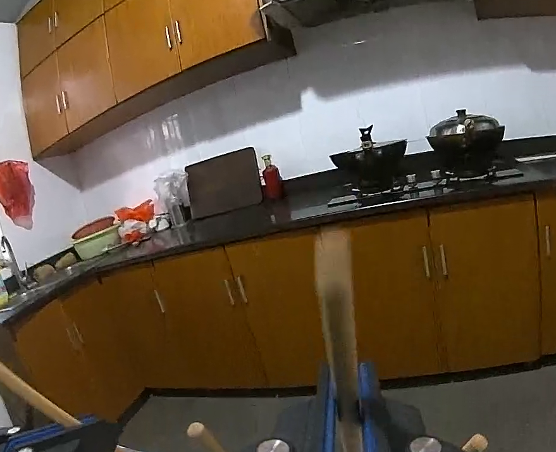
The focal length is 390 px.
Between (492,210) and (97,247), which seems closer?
(492,210)

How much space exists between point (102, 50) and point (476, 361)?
7.426 feet

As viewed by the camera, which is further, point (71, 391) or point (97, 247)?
point (97, 247)

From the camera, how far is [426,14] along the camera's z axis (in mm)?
1549

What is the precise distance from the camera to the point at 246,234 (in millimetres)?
1461

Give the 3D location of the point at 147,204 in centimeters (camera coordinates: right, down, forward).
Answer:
(-77.6, -13.9, 221.1)

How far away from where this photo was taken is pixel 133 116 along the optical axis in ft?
6.952

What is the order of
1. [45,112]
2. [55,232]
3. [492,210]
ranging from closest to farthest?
[492,210] < [45,112] < [55,232]

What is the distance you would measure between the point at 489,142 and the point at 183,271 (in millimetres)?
1321

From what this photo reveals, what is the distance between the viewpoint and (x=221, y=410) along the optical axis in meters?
1.622

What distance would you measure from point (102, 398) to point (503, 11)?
2553 millimetres

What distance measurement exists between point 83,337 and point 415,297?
1.469 meters

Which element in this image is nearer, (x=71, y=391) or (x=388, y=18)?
(x=71, y=391)

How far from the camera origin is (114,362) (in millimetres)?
1737

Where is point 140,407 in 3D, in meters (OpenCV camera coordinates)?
(-0.765, 0.918, 1.812)

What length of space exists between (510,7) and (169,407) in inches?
96.66

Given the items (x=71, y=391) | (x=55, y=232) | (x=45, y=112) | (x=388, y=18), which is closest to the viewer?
(x=71, y=391)

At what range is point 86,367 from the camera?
1.568m

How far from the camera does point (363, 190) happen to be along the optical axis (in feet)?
4.915

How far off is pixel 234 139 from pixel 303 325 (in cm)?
104.5

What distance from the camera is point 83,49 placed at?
1.768 meters

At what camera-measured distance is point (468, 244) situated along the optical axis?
120.0 cm

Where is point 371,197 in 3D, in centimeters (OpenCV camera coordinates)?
(33.8, -10.6, 138.9)
